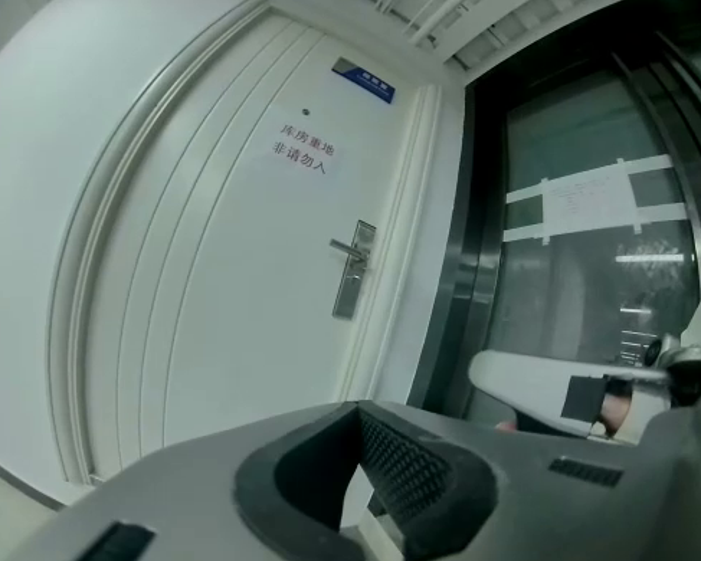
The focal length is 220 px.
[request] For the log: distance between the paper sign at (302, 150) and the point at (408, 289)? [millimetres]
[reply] 608
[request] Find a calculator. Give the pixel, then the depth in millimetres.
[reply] Can't see any calculator
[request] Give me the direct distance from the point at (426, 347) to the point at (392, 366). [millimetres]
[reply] 163
